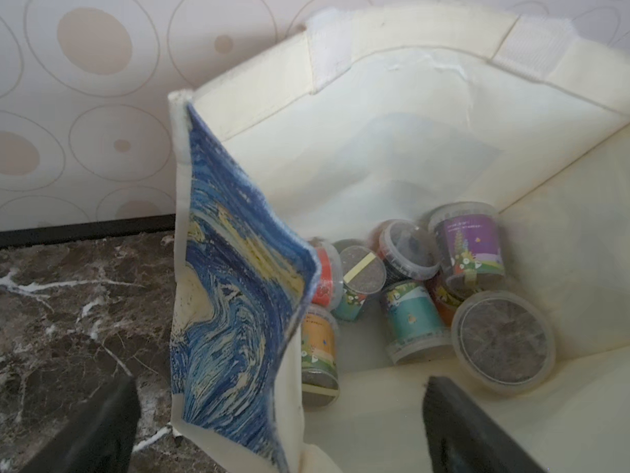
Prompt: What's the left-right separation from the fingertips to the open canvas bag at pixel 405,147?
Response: From here, 10.9 cm to the right.

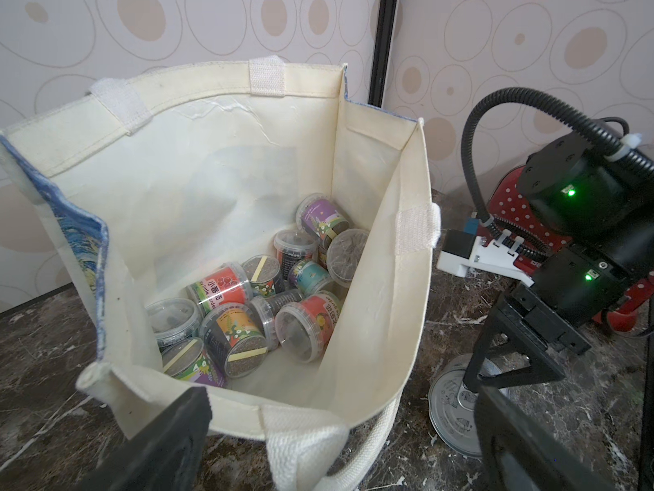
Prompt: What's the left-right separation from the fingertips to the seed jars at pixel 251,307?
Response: From here, 11.8 cm to the left.

